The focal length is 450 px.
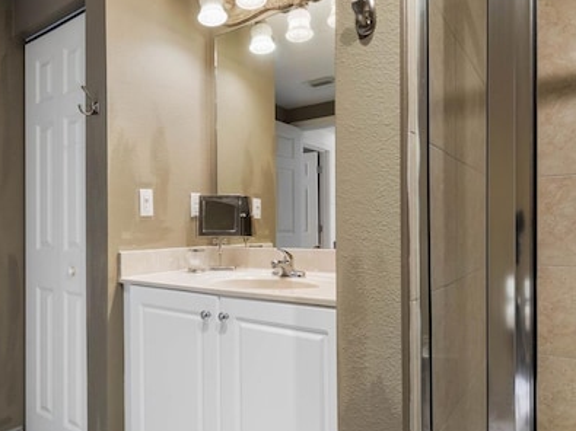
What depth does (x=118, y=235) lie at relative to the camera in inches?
65.5

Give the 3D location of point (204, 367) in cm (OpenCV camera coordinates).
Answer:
(-27, 49, 143)

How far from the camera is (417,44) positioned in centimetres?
87

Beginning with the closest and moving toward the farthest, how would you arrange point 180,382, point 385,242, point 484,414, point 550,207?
point 385,242 → point 484,414 → point 180,382 → point 550,207

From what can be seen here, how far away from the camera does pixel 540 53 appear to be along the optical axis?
1776 mm

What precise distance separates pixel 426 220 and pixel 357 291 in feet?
0.63

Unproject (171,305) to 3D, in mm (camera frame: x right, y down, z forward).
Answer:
(-405, 310, 1515)

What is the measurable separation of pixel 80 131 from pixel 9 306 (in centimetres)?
90

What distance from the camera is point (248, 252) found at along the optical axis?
81.4 inches

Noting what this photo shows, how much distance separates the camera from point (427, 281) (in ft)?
2.96

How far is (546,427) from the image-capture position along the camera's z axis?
69.4 inches

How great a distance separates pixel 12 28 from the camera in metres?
2.00

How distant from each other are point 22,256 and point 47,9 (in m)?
1.12

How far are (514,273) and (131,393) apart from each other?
1327 millimetres

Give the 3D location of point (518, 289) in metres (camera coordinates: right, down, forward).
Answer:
(0.51, 0.17, 1.10)

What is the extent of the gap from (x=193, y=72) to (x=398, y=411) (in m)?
1.68

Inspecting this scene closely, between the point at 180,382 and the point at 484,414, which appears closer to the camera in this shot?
the point at 484,414

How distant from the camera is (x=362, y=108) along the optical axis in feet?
3.04

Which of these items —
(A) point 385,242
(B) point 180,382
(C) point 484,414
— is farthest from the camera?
(B) point 180,382

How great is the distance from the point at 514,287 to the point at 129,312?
1.25 metres

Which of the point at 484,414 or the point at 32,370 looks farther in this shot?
the point at 32,370

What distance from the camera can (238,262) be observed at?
6.86 feet

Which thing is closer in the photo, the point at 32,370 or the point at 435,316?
the point at 435,316
